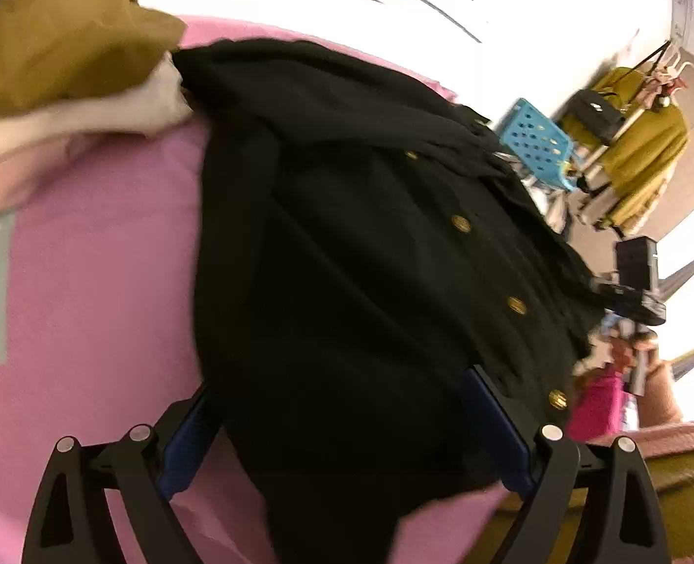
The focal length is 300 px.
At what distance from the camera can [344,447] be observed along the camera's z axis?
0.104 meters

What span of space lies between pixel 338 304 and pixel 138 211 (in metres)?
0.117

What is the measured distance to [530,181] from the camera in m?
0.774

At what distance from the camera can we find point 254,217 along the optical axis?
140mm

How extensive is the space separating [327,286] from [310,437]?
0.214ft

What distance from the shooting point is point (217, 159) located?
15.8 centimetres

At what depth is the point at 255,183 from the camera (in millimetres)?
147

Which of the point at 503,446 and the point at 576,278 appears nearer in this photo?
the point at 503,446

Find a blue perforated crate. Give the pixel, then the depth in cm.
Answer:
(536, 142), 69.1 cm

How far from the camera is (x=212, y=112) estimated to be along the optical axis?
0.604 ft

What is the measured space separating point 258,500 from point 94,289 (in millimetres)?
116

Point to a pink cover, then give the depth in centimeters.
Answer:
(98,264), 10.6 centimeters

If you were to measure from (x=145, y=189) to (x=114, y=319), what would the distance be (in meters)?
0.079

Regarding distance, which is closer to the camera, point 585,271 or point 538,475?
point 538,475

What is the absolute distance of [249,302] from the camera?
0.127 meters

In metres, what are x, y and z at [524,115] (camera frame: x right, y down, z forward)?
(0.530, -0.501, 0.685)

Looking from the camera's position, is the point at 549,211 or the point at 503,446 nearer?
the point at 503,446

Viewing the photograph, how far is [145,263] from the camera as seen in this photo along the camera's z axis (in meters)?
0.119

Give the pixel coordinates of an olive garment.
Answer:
(60,43)

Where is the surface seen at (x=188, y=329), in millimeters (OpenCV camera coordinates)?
(-68, 20, 116)
